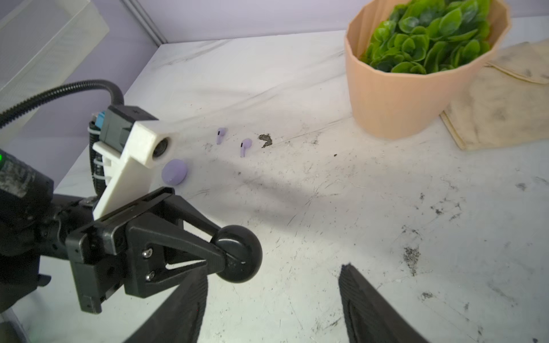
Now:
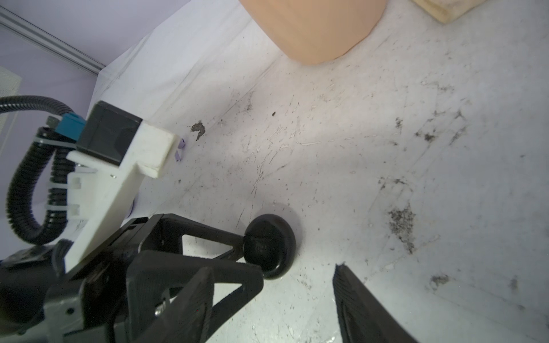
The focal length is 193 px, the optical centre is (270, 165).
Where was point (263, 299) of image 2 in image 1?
[302, 281]
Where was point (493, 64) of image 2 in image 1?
[482, 185]
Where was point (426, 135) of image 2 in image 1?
[437, 210]
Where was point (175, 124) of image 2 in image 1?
[243, 127]
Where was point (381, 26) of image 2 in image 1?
[424, 132]
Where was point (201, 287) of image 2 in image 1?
on the gripper
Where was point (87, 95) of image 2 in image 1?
[143, 60]
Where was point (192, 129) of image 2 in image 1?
[259, 138]
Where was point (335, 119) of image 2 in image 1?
[381, 177]
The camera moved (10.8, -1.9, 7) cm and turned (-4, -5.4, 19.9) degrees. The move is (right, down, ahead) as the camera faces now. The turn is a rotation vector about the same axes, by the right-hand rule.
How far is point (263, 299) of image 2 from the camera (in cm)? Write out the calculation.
In image 1: (302, 281)
Lens distortion: small, but non-square pixels can throw off triangulation
Estimated depth ≈ 17.0 cm
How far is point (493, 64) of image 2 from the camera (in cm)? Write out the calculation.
In image 1: (482, 185)
Lens distortion: small, but non-square pixels can throw off triangulation
Estimated depth ≈ 12.8 cm
